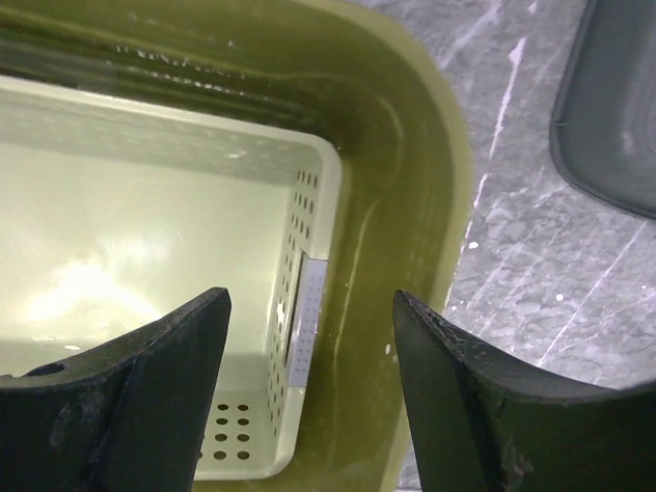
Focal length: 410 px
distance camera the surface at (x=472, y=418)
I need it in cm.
About 7.0 centimeters
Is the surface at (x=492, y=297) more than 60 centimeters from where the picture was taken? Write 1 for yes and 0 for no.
0
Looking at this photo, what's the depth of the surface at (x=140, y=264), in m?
About 0.284 meters
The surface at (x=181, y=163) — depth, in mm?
About 271 millimeters
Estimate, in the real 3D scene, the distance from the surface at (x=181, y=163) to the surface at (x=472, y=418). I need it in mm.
About 251 millimeters
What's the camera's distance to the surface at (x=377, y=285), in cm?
About 22.0 centimeters
